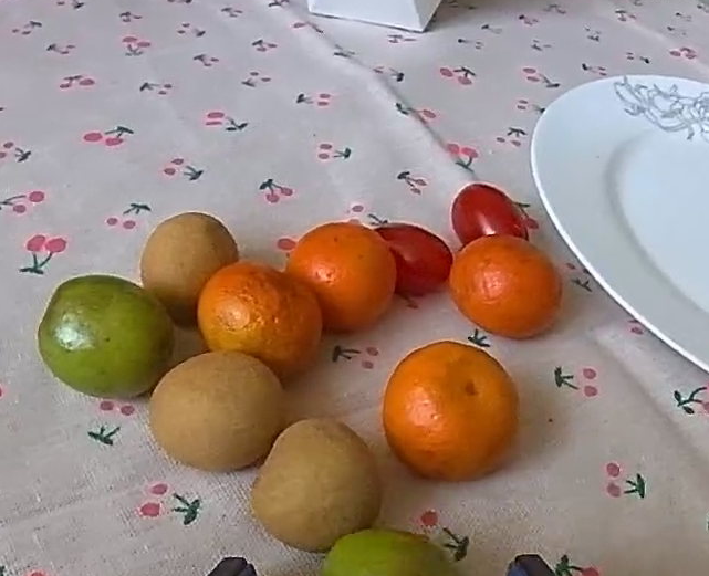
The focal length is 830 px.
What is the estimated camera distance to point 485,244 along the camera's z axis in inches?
8.98

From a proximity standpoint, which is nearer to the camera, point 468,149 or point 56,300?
point 56,300

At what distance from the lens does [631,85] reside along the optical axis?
0.34 metres

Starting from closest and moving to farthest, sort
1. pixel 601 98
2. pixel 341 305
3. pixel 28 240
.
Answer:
pixel 341 305, pixel 28 240, pixel 601 98

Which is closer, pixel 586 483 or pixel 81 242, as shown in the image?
pixel 586 483

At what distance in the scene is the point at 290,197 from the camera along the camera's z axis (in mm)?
269

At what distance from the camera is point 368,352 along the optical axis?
22.2cm

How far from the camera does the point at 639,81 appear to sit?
1.115 ft

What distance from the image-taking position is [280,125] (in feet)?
0.98

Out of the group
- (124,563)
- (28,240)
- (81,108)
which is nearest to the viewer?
(124,563)

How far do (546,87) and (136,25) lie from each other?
187 millimetres

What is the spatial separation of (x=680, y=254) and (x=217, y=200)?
156 mm

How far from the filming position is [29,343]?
0.21 meters

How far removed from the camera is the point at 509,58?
0.38m

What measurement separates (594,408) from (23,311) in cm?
15.8

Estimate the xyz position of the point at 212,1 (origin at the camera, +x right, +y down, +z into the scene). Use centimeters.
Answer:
(-7.0, -14.2, 38.7)

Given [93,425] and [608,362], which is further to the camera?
[608,362]

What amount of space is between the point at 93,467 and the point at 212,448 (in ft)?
0.10

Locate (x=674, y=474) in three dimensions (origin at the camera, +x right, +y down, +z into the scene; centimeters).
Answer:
(8.5, 4.9, 20.5)

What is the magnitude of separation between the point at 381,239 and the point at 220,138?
0.308 ft

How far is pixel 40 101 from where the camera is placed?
0.30 metres

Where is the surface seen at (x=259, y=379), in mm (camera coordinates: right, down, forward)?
(-21, 20, 181)

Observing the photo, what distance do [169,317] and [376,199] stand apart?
0.10m
